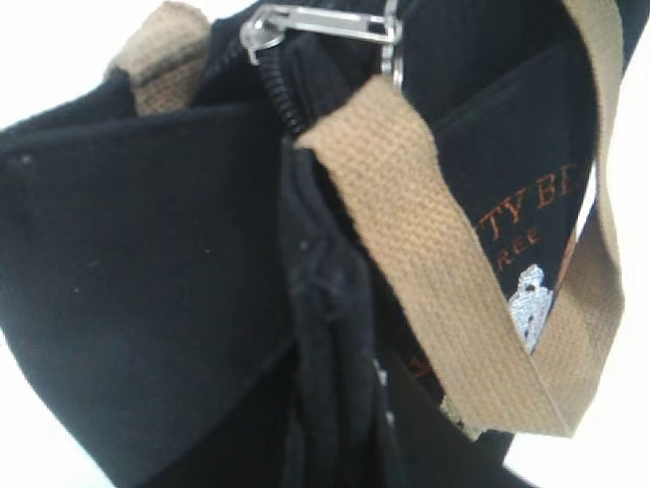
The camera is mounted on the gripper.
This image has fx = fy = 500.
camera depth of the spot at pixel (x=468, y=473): 2.5 inches
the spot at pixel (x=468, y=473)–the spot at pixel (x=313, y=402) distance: 1.1 inches
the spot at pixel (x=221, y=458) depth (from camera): 2.6 inches
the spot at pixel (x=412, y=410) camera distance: 3.2 inches
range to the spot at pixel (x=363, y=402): 3.3 inches
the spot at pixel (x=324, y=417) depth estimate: 3.2 inches
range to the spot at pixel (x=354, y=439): 3.2 inches
